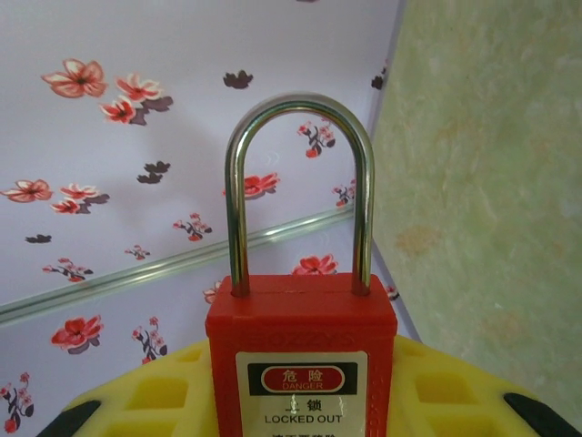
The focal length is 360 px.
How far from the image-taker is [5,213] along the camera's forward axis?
589 mm

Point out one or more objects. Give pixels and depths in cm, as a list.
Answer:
- red padlock (301, 364): 7.5 cm
- steel shackle (301, 98): 7.8 cm

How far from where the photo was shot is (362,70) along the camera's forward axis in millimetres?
558

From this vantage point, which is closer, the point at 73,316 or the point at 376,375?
the point at 376,375

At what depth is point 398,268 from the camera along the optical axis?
71.1 cm

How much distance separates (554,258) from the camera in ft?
1.064

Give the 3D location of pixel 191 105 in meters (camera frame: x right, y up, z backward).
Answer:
(-0.151, 0.168, -0.522)

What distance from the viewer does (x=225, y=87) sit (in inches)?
20.19

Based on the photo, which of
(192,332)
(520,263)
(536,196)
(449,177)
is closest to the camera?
(536,196)

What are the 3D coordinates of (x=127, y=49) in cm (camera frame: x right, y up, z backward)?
(-20.1, 20.5, -42.5)

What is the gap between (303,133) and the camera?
645 millimetres

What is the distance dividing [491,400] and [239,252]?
57 millimetres

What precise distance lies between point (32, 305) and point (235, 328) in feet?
3.271

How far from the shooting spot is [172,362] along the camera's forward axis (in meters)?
0.077

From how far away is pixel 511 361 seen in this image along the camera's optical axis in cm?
43.1

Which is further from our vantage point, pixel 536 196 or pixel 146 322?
pixel 146 322

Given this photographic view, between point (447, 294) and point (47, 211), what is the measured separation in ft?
2.247

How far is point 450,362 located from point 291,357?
3.4cm
